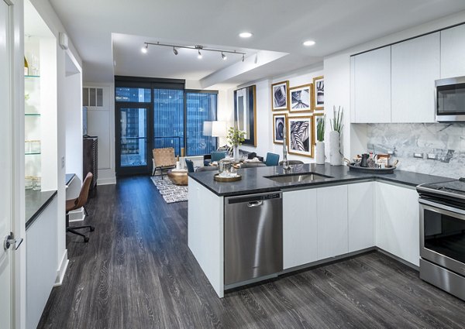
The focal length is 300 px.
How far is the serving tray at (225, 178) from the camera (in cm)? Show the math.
Edges: (213, 177), (241, 178)
Actual size: about 27.7 cm
Size in the image = sqrt((241 - 213)^2 + (178 - 177)^2) = 28 px
Depth = focal length * actual size / size in the image = 300 * 27.7 / 28 = 296.8 cm
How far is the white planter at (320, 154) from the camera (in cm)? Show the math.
Edges: (319, 141), (319, 164)
Actual size: about 32.9 cm
Size in the image = 164 - 141 = 23 px
Depth = focal length * actual size / size in the image = 300 * 32.9 / 23 = 429.1 cm
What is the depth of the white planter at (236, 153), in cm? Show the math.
Edges: (235, 145), (235, 161)
Actual size: about 34.6 cm
Size in the image = 161 - 145 = 16 px
Depth = focal length * actual size / size in the image = 300 * 34.6 / 16 = 648.8 cm
